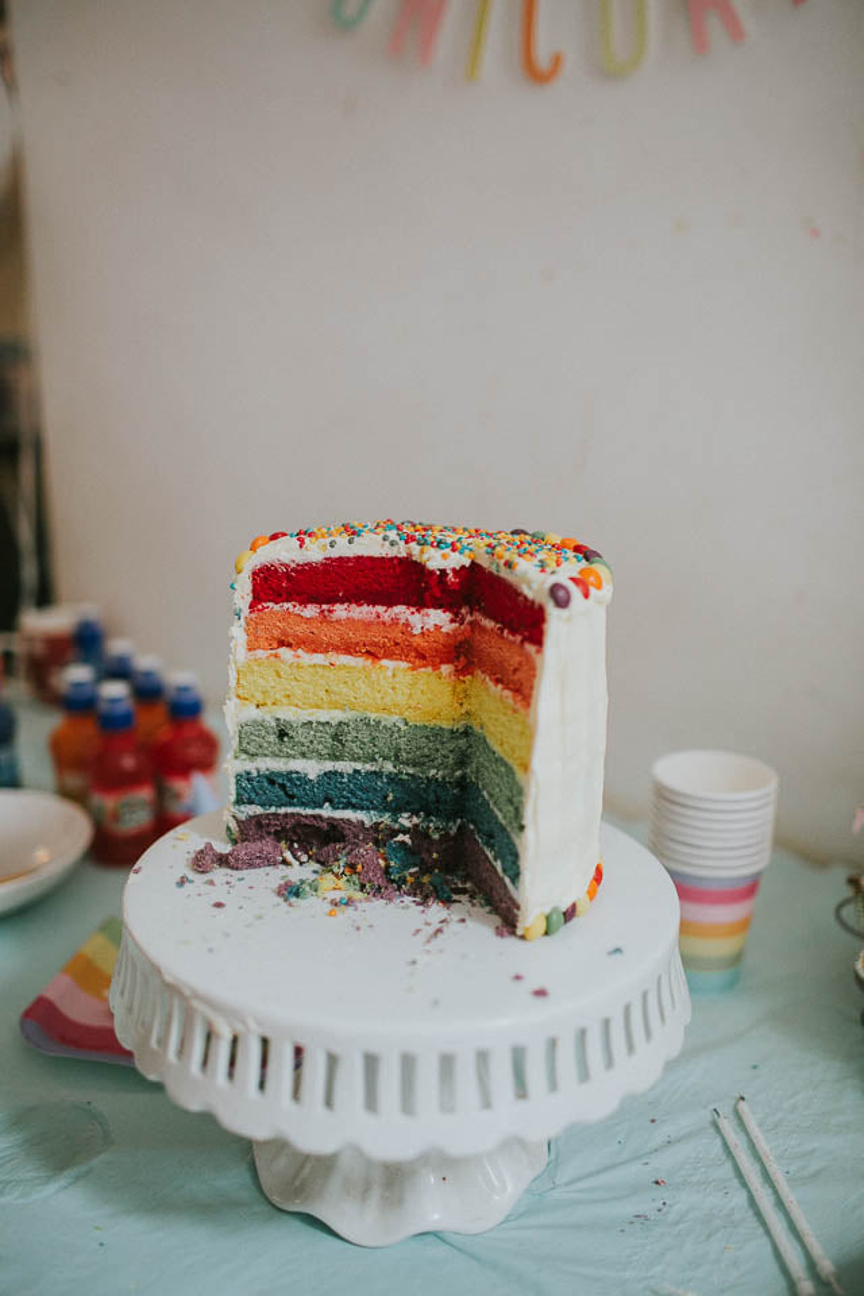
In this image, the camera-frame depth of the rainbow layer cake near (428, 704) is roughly 725 mm.
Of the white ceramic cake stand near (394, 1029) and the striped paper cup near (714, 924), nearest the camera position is the white ceramic cake stand.
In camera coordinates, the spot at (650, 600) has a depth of 981 mm.
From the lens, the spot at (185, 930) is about 653 mm away.
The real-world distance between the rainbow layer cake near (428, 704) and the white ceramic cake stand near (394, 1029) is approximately 193 mm.
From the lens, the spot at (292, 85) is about 1060 mm away.
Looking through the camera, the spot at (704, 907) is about 813 mm away.
